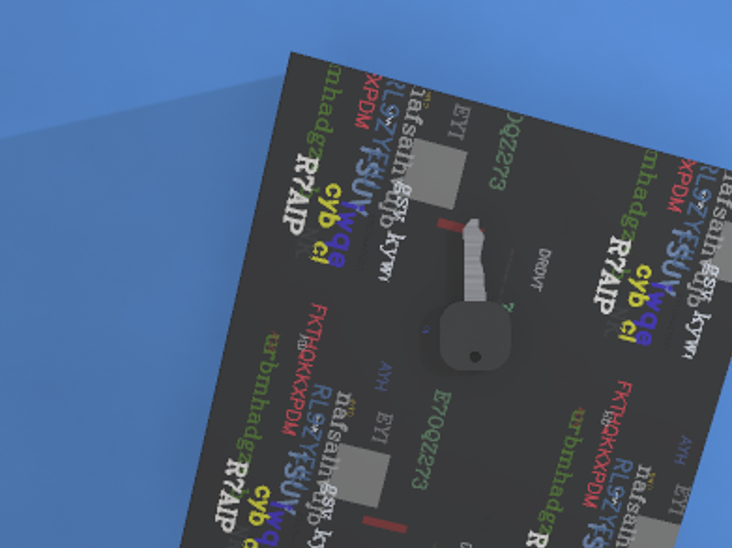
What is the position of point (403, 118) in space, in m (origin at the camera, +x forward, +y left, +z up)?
(0.383, -0.013, 0.052)

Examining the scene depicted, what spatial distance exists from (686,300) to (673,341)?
0.015 m

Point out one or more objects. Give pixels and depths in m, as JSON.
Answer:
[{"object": "box", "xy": [429, 459], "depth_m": 0.397}, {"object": "key", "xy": [474, 317], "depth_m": 0.386}]

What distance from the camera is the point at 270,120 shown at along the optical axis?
1.561 feet

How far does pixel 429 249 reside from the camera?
38.8 cm

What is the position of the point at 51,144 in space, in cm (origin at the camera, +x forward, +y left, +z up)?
(48.6, 12.6, 5.2)

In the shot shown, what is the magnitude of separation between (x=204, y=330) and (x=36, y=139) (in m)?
0.102

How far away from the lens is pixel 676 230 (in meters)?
0.378

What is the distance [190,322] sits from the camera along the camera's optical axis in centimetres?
49.0

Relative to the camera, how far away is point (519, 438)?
1.290 feet

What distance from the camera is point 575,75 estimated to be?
461 millimetres

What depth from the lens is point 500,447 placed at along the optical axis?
15.53 inches

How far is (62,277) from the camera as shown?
1.618 ft
